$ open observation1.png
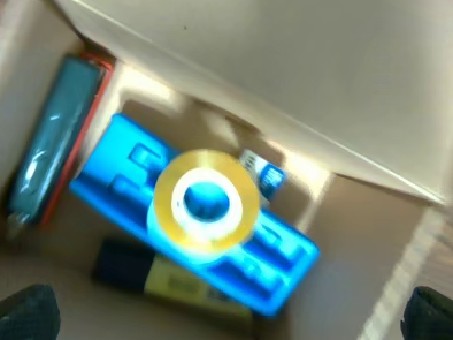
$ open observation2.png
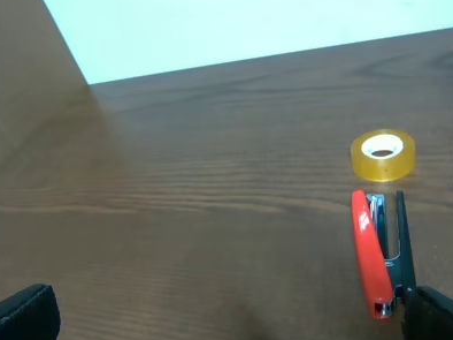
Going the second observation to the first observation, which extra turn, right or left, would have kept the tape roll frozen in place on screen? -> left
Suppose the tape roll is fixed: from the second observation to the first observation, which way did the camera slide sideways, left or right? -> right
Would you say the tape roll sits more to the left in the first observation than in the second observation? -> yes
